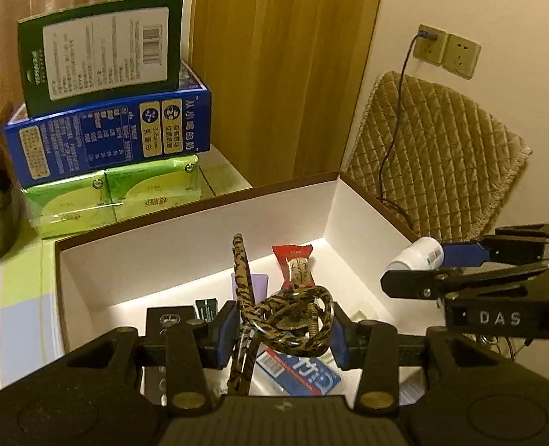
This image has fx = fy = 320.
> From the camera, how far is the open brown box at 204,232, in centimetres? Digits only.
34.1
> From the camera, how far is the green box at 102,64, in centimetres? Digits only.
30.0
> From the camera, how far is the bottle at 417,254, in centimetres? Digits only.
20.0
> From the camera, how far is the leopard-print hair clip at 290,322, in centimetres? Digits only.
14.8
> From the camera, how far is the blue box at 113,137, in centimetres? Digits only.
35.9
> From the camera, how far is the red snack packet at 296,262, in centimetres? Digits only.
38.2
